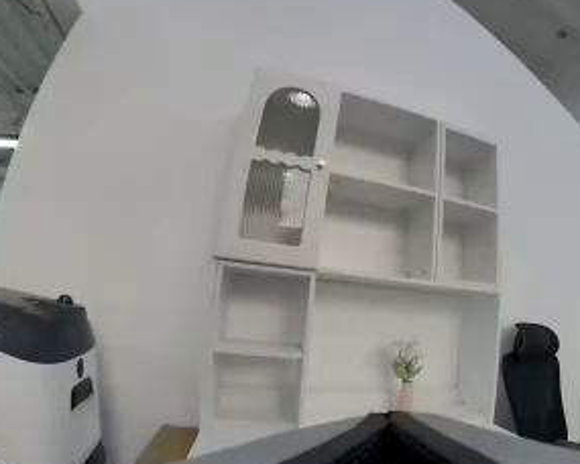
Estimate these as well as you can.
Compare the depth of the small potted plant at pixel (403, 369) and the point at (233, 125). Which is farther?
The point at (233, 125)

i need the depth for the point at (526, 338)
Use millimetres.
About 1026 millimetres

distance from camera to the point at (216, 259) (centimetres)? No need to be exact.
About 90 centimetres

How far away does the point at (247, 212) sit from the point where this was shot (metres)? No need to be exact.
About 0.94 metres

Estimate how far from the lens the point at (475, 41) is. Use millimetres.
About 1531 millimetres

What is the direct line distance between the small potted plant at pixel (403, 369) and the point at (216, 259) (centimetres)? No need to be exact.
About 72 centimetres

